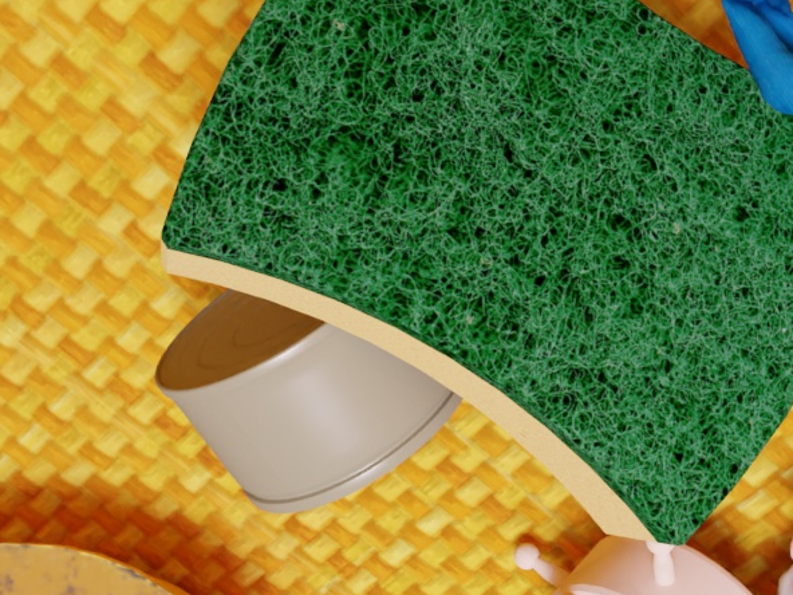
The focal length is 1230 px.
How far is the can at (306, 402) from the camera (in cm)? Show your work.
Endpoints: (225, 291), (380, 478)
True span: about 11.2 cm
Span in pixels = sqrt((380 - 225)^2 + (478 - 291)^2) = 243 px
Distance = focal length * true span / span in pixels = 1230 * 11.2 / 243 = 56.7 cm
